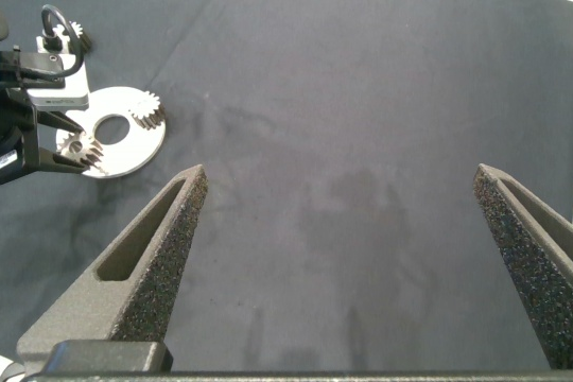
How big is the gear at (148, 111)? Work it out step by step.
Physical span ~ 4.2 cm
Edges: (138, 125), (159, 100)
Apparent span = sqrt((159 - 138)**2 + (125 - 100)**2) = 33 px
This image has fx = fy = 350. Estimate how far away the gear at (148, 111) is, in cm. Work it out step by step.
Depth = focal length * physical span / apparent span = 350 * 4.2 / 33 = 44.5 cm
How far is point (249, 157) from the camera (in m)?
0.461
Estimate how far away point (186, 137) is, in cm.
47.0
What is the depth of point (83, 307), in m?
0.071
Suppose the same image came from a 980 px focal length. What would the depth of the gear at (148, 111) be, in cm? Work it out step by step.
Depth = focal length * physical span / apparent span = 980 * 4.2 / 33 = 124.7 cm
